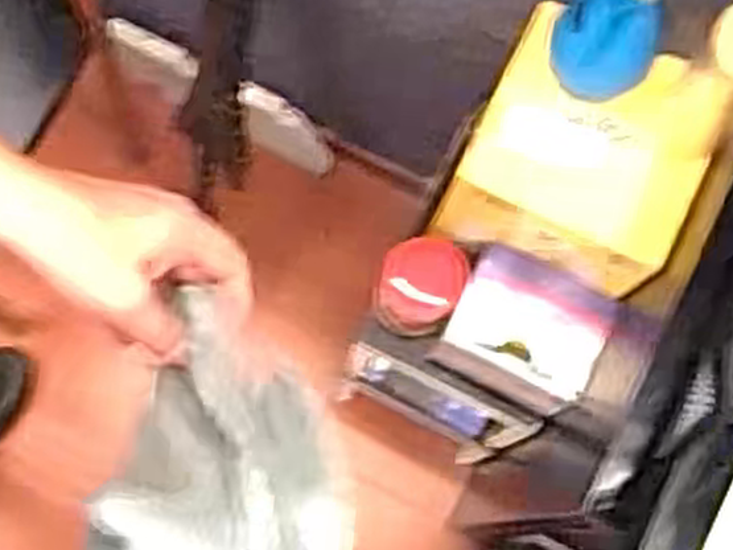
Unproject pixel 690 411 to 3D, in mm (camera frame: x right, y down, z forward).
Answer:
(229, 97, 757)

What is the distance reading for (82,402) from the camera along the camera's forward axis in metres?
1.40

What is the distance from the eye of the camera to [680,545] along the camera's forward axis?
69.3cm

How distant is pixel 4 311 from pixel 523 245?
75.8 cm

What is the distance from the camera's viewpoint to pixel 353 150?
1.44 m

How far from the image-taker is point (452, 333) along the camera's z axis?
99.2 cm

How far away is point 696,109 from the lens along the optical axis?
90.4 centimetres

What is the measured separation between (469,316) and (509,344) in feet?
0.15

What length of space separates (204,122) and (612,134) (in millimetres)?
521

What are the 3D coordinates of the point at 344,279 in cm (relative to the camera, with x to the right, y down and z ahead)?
(-3.2, 0.7, 147.5)

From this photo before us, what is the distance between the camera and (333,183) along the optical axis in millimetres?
1450

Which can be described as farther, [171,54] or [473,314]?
[171,54]

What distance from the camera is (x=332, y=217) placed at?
1464 millimetres

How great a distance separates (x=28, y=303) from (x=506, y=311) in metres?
0.71

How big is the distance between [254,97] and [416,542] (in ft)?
2.05

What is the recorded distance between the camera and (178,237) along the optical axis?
509 mm

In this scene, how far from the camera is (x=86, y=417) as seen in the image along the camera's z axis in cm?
139.6

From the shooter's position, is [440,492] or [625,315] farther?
[440,492]

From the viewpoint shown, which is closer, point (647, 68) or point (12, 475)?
point (647, 68)

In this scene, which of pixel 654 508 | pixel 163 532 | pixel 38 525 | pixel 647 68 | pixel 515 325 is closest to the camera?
pixel 163 532

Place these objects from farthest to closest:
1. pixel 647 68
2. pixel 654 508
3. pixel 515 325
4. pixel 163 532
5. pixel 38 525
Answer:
pixel 38 525 → pixel 515 325 → pixel 647 68 → pixel 654 508 → pixel 163 532

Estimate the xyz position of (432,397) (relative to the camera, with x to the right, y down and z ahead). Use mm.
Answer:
(72, 133, 1140)

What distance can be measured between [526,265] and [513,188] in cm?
11.2
